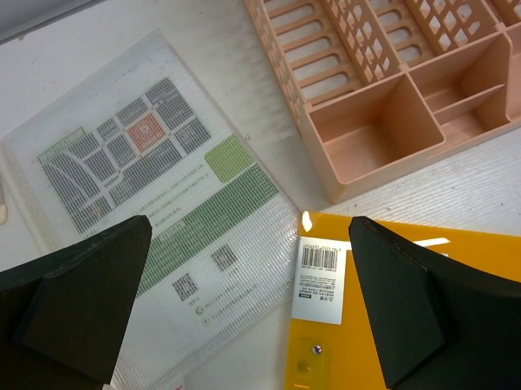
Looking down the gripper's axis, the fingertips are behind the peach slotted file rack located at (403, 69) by 146 mm.
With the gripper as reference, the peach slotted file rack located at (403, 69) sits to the right.
